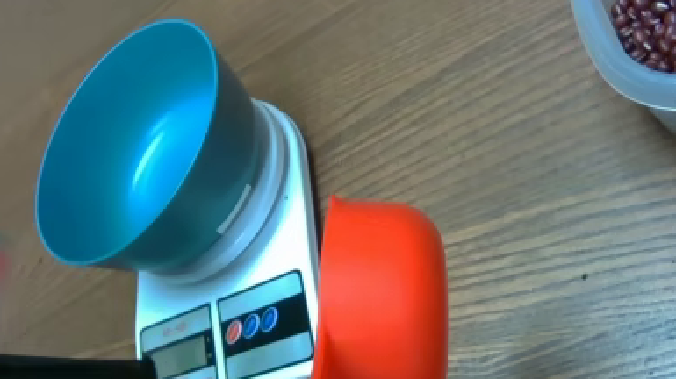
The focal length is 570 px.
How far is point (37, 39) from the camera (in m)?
0.64
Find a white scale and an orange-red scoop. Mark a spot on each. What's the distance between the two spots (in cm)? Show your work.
White scale: at (227, 313), depth ~ 36.9 cm
Orange-red scoop: at (380, 369), depth ~ 12.3 cm
Gap in the image plane ~ 7.8 cm
Depth gap = 36.9 - 12.3 = 24.6 cm
Distance = sqrt(gap in the image plane**2 + depth gap**2) = sqrt(7.8**2 + 24.6**2) = 25.8 cm
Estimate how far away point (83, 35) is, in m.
0.64
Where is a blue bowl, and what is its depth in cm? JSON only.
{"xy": [150, 162], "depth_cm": 42.8}
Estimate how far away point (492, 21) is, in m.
0.36
